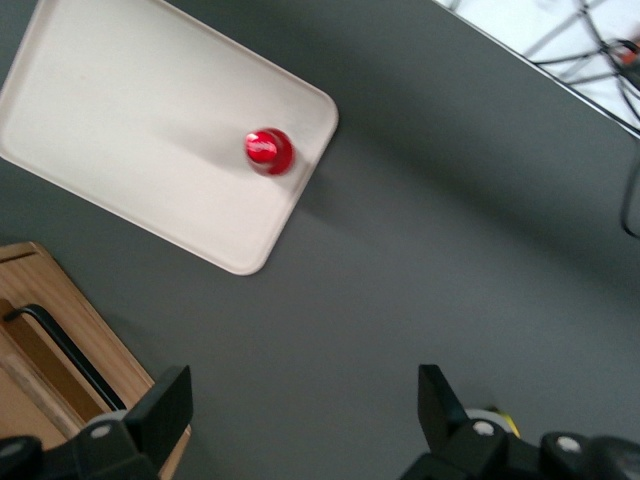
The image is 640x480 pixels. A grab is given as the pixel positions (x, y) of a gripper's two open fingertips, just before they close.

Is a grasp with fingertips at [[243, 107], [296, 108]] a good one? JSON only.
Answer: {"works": false, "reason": "misses"}

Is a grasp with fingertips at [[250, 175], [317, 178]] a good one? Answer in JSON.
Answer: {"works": false, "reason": "slips"}

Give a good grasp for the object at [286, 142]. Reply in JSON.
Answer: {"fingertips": [[248, 177], [291, 130]]}

